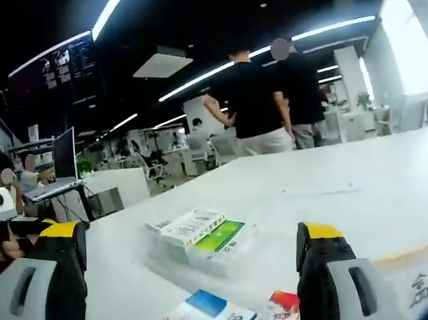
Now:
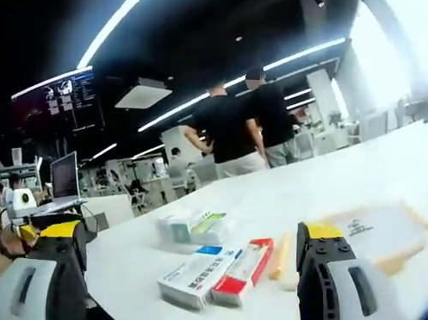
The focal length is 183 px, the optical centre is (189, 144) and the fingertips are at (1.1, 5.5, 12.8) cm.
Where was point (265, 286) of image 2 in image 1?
out of view
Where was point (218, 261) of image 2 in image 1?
out of view
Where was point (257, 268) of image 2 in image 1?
out of view
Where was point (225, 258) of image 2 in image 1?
out of view
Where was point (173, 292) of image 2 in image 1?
out of view
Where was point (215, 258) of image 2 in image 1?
out of view
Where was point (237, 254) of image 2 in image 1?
out of view
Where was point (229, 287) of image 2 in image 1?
out of view
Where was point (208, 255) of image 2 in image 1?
[202, 316]
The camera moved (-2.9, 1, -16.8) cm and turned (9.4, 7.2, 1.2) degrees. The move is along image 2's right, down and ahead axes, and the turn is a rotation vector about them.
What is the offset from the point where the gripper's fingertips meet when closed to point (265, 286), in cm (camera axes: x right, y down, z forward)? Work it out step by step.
In image 1: out of view, so can't triangulate
Depth ≈ 17.5 cm
Right of the camera ≈ 10.3 cm
Down from the camera ≈ 19.4 cm
From the fingertips = (right, down, depth) - fingertips = (10.3, 19.4, 17.5) - (1.1, 5.5, 12.8) = (9.2, 13.9, 4.7) cm
Would closing now pinch that exact spot? no
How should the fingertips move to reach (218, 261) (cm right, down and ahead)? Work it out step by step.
In image 1: out of view, so can't triangulate
Depth ≈ 23.8 cm
Right of the camera ≈ 4.4 cm
Down from the camera ≈ 18.3 cm
From the fingertips = (right, down, depth) - fingertips = (4.4, 18.3, 23.8) - (1.1, 5.5, 12.8) = (3.3, 12.8, 11.0) cm
Would closing now pinch that exact spot? no
